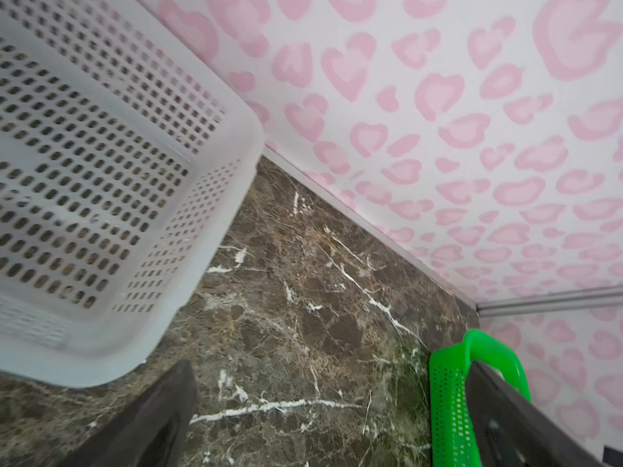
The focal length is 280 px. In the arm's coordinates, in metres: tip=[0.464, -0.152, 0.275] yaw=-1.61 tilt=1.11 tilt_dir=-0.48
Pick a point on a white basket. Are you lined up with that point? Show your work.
White basket: at (236, 148)
Spot straight below the gripper: (143, 377)
Error right in the image ≈ 0.020 m
Error up in the image ≈ 0.216 m
Image right, in the arm's axes = (cos(yaw), sin(yaw)) = (cos(-1.61), sin(-1.61)) = (-0.039, -0.999)
Image up, in the arm's axes = (-sin(yaw), cos(yaw)) = (0.999, -0.039)
Move = error right × image right + error up × image up = 0.020 × (-0.039, -0.999) + 0.216 × (0.999, -0.039) = (0.215, -0.028) m
New position = tip + move = (0.464, -0.152) + (0.215, -0.028) = (0.679, -0.180) m
Distance to move = √(0.215² + (-0.028)²) = 0.217 m
Lined up (within 0.02 m)? 0.217 ≥ 0.02, so no
